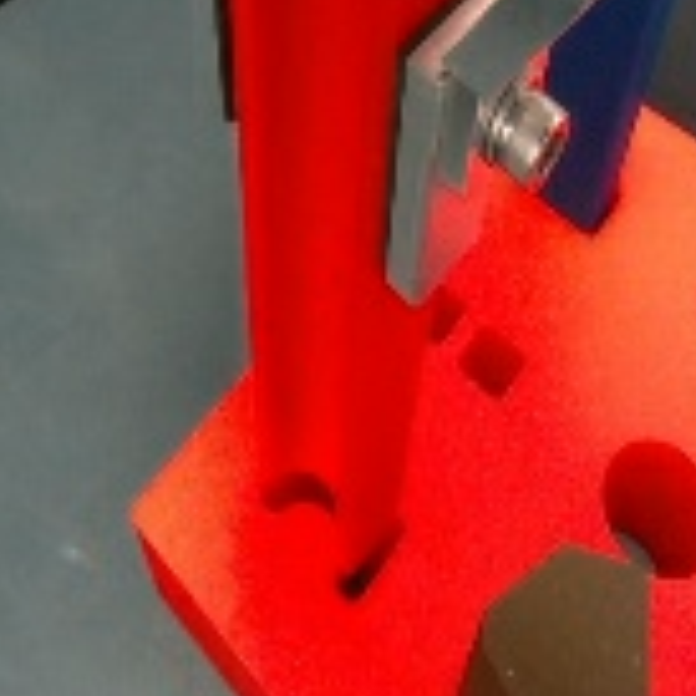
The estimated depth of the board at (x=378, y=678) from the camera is 22.7 centimetres.
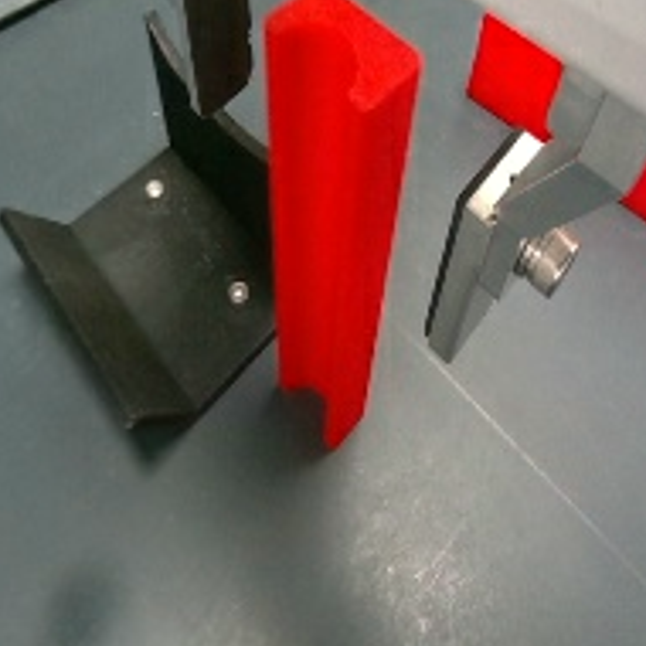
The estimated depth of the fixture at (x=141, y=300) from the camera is 27.0 centimetres.
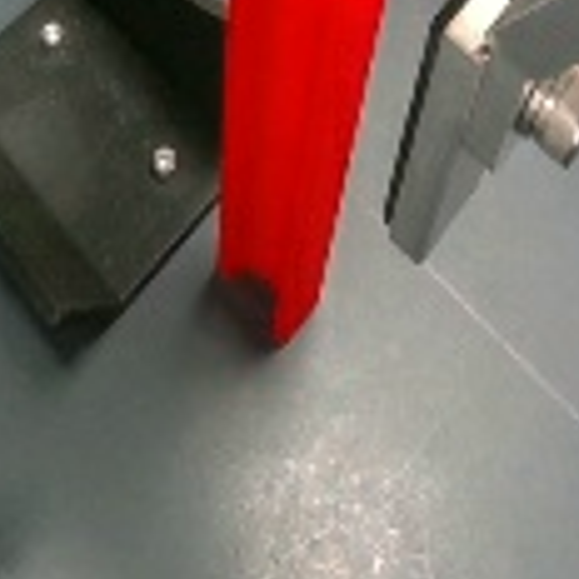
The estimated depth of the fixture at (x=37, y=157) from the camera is 32.2 centimetres.
